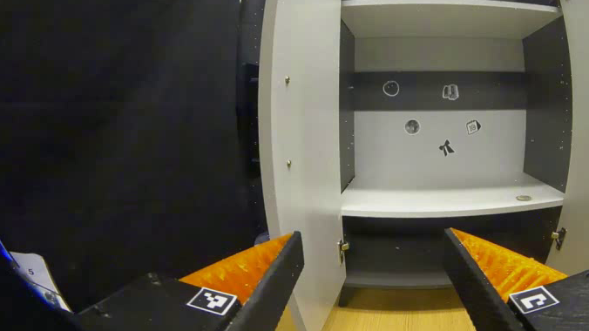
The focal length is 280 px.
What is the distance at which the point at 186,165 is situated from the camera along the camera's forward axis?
92.1 cm

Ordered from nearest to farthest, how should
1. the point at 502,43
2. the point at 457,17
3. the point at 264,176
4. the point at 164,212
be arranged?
the point at 264,176 < the point at 457,17 < the point at 502,43 < the point at 164,212

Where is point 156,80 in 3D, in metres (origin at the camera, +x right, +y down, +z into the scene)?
(-0.457, -0.267, 0.775)

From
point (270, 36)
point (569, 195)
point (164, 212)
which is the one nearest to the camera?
point (270, 36)

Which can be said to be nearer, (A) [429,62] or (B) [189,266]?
(A) [429,62]

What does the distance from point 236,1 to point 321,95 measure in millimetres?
900

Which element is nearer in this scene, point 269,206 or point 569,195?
point 269,206

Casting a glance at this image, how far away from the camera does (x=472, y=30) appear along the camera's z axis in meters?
0.474

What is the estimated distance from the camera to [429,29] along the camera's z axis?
20.27 inches

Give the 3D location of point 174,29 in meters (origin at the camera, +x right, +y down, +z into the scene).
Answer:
(-0.436, -0.469, 0.771)

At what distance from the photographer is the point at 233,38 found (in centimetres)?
98.7

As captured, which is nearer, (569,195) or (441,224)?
(569,195)

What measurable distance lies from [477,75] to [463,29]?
0.153m

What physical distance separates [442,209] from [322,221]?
0.231 meters

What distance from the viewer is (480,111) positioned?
58.4cm

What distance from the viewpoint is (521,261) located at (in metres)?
0.089

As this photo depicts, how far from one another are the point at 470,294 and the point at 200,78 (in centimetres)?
99.8

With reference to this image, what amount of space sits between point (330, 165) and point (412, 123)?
1.140 feet

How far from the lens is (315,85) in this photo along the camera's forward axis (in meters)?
0.350

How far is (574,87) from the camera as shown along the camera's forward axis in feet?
0.940

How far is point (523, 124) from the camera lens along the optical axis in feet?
1.794

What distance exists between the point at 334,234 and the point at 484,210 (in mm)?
283

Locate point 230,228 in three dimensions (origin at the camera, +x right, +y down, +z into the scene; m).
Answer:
(-0.271, 0.296, 1.104)
